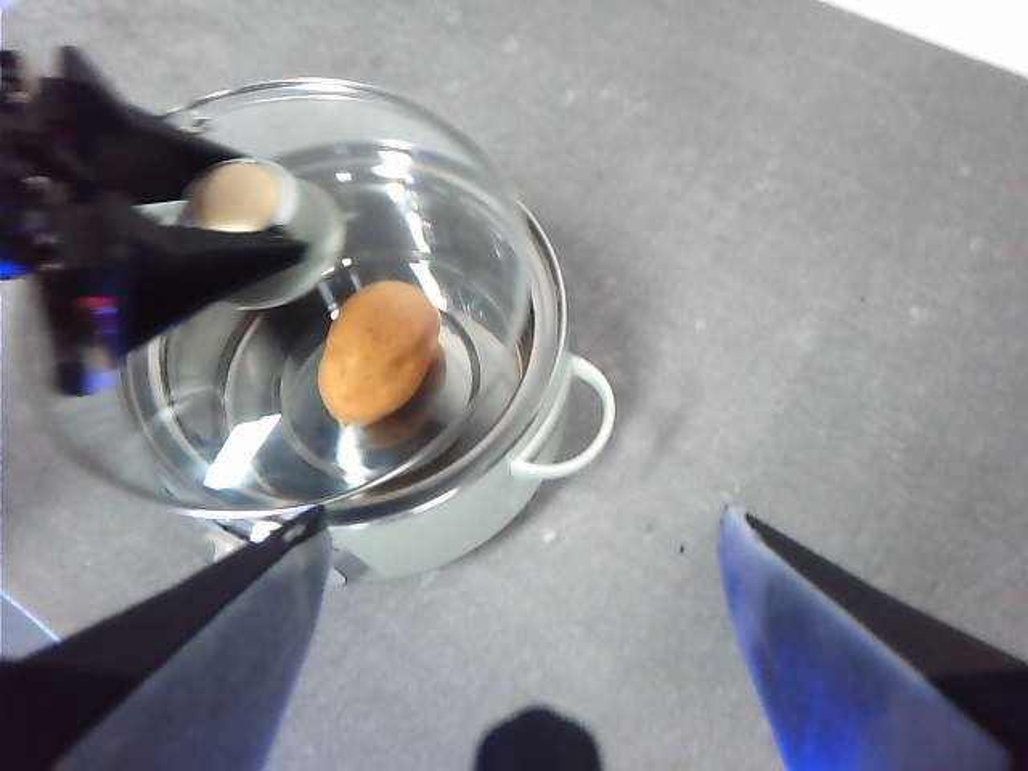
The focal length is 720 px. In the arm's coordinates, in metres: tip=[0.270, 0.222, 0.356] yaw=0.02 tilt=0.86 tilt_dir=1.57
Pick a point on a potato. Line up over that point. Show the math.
Potato: pixel (383, 333)
Spot straight below the gripper: (508, 691)
Gap right in the picture ~ -0.076 m
Gap up in the picture ~ 0.178 m
Picture right, in the arm's axes = (cos(yaw), sin(yaw)) = (cos(0.02), sin(0.02)) = (1.000, 0.020)
Picture up, in the arm's axes = (-sin(yaw), cos(yaw)) = (-0.020, 1.000)
Move = gap right * picture right + gap up * picture up = -0.076 * (1.000, 0.020) + 0.178 * (-0.020, 1.000) = (-0.080, 0.176) m
Goal = tip + move = (0.270, 0.222) + (-0.080, 0.176) = (0.190, 0.398) m
Distance to move = sqrt((-0.080)**2 + 0.176**2) = 0.193 m
Lined up before moving (within 0.02 m)? 0.193 >= 0.02, so no
